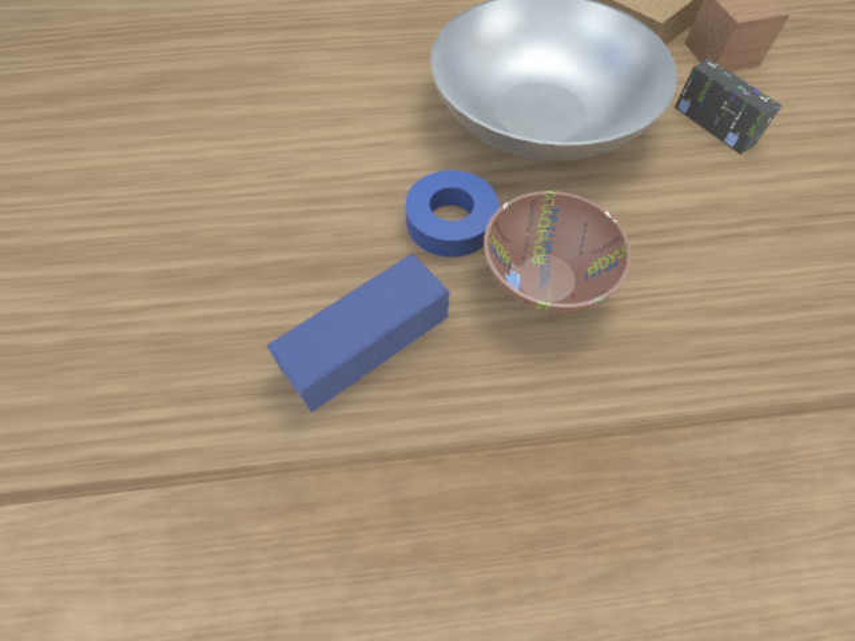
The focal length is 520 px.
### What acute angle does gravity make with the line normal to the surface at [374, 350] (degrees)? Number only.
89

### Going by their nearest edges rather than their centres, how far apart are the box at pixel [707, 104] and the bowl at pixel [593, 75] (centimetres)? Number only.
2.5

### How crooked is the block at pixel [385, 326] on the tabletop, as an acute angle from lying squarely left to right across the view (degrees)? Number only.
39

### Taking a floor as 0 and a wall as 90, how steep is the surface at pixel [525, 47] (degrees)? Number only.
39

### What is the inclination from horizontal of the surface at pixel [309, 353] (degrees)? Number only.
0

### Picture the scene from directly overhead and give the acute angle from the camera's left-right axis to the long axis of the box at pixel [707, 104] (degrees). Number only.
55

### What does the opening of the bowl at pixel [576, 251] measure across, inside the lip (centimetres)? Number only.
8.7

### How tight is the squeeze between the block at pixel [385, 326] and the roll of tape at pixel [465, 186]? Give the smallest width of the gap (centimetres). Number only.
2.8

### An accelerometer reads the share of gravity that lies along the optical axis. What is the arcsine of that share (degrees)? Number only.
60

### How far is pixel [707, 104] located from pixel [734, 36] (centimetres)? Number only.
7.5

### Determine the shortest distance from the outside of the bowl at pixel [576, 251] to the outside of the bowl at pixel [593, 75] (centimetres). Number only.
3.5

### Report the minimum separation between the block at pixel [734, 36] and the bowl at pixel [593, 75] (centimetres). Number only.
7.4

